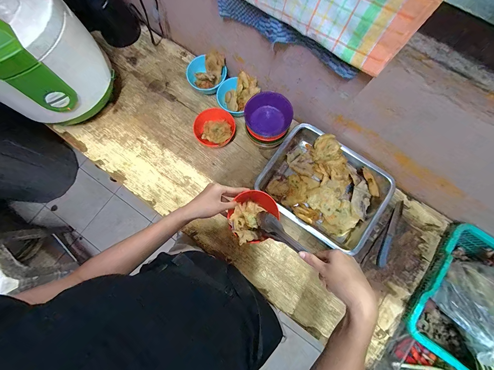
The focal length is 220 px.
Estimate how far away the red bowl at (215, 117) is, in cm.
60.9
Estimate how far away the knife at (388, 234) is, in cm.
56.7
